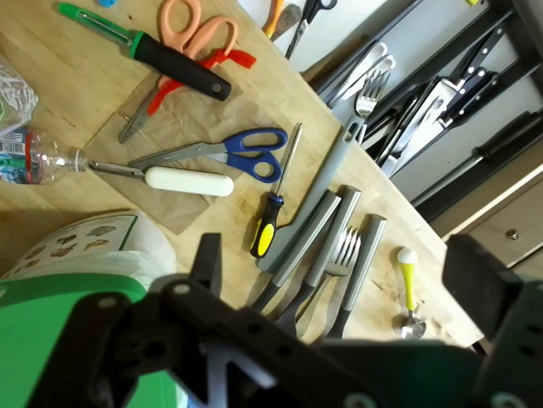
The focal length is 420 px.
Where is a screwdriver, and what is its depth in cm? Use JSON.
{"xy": [266, 228], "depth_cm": 56.9}
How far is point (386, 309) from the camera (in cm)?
68.0
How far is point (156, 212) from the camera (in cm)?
56.7
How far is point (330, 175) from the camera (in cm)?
55.6
